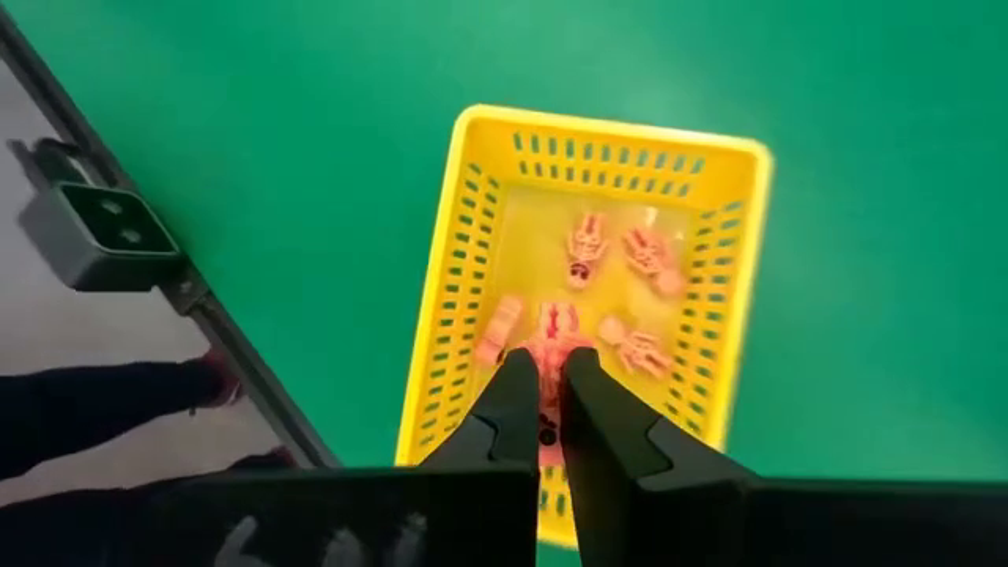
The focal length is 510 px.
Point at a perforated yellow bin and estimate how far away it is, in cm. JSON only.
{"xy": [523, 151], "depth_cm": 20.2}
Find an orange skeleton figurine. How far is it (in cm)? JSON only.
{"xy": [586, 243], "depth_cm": 22.6}
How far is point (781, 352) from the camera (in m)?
0.216
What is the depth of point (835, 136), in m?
0.218
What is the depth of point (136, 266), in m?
0.243
